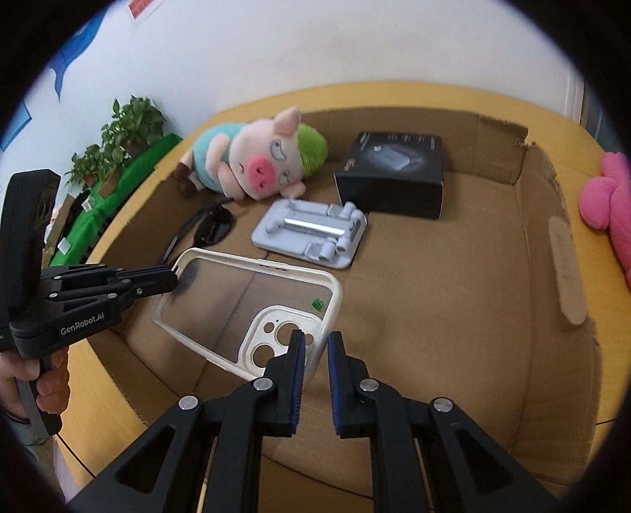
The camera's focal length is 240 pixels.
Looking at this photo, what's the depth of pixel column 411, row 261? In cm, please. About 19.9 cm.
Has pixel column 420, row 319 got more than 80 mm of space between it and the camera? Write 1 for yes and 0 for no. 1
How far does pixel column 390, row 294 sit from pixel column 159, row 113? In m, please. About 1.340 m.
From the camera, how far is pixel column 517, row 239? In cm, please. About 17.7 cm.
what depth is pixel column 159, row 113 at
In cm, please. About 82.8 cm.
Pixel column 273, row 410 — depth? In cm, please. About 7.0 cm.
